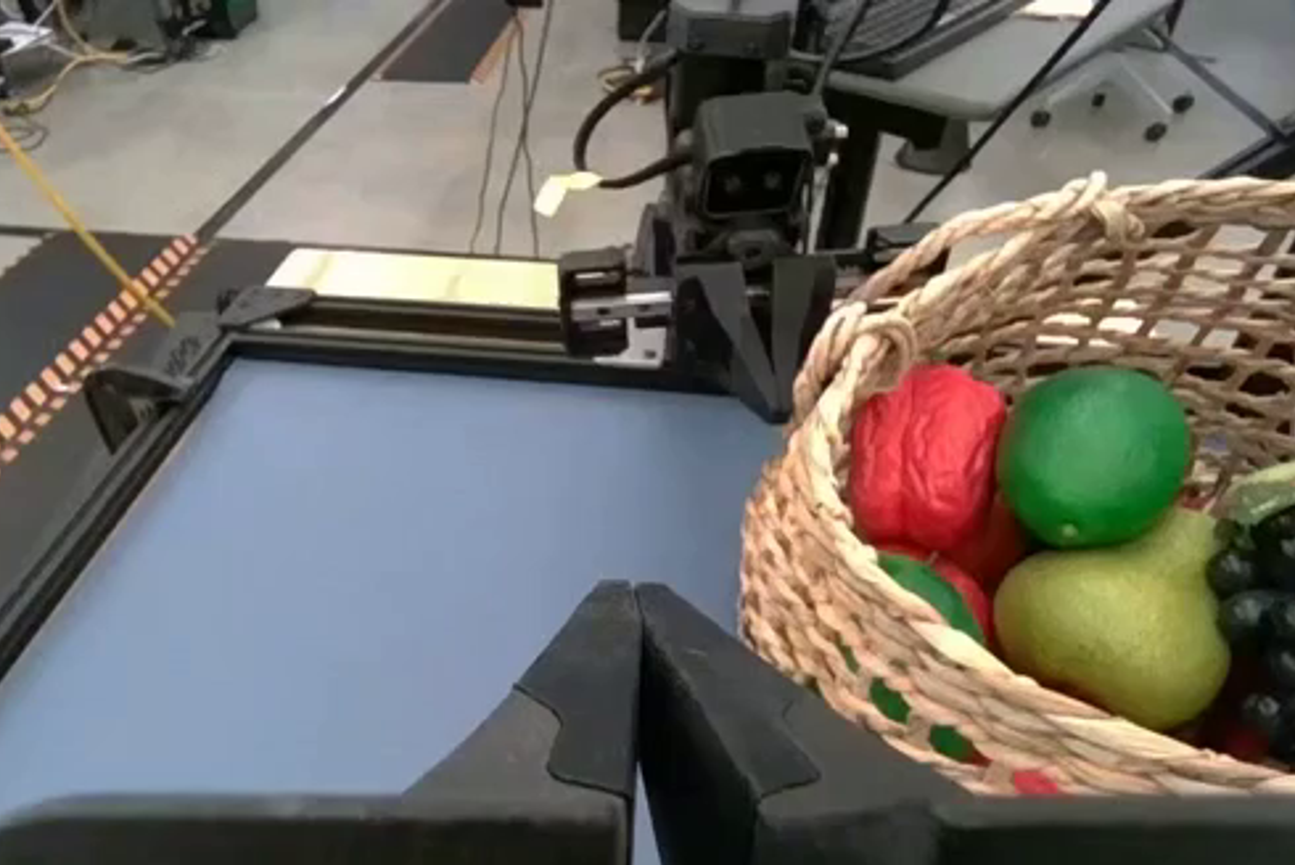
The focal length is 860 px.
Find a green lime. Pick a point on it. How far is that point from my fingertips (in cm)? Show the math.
Where the fingertips would meet: pixel (636, 634), depth ≈ 11.0 cm
Green lime: pixel (1092, 453), depth ≈ 33.5 cm
Ahead = object depth - fingertip depth = 33.5 - 11.0 = 22.5 cm
Right of the fingertips ≈ 20.1 cm
Down from the fingertips ≈ -3.1 cm
Straight-line distance = √(ahead² + right² + down²) = √(22.5² + 20.1² + (-3.1)²) = 30.3 cm
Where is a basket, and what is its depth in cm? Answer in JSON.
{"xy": [1150, 279], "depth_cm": 38.4}
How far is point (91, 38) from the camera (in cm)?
409.6
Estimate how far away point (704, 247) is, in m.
0.401
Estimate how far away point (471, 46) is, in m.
4.118
